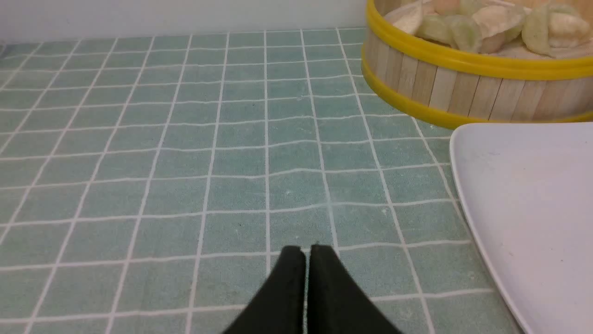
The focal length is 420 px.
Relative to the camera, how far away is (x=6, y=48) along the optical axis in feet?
1.750

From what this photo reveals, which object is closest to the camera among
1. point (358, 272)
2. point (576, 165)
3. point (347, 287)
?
point (347, 287)

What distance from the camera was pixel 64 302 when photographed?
0.260 m

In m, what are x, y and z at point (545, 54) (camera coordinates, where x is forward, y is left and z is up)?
(0.421, -0.249, 0.118)

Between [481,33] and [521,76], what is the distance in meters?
0.098

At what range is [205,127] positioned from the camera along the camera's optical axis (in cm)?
39.6

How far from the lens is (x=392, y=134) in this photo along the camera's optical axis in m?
0.384

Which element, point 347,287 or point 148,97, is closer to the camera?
point 347,287

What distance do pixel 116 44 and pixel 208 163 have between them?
0.929ft

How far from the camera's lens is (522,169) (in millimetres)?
335

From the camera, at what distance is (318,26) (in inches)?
22.22

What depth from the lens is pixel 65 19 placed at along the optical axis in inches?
21.05

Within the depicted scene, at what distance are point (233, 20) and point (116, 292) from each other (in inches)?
15.63

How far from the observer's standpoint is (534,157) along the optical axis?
345mm

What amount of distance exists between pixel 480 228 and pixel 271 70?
29.2 cm

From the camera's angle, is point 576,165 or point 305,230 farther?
point 576,165

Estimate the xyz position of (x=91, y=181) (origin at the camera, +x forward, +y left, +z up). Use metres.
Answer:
(0.342, 0.168, -0.008)

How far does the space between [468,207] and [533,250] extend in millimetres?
48

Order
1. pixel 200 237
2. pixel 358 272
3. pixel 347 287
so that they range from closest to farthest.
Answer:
pixel 347 287 → pixel 358 272 → pixel 200 237

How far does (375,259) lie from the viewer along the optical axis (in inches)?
11.05

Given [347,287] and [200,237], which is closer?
[347,287]

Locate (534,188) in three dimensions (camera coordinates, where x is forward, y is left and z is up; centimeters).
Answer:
(32.1, -18.1, -1.2)

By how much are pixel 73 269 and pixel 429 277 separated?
0.233m
